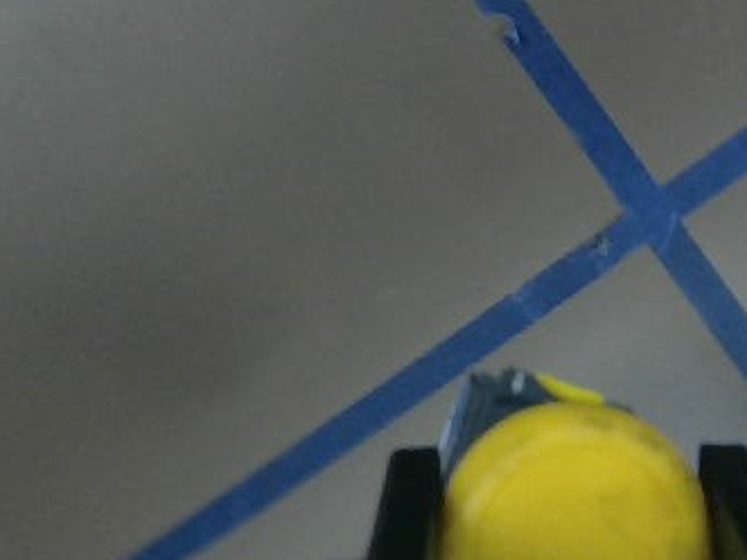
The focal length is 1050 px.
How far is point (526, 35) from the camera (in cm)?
25.4
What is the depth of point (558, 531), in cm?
13.9
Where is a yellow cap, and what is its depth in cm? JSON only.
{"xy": [572, 543], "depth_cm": 13.8}
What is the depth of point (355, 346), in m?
0.266
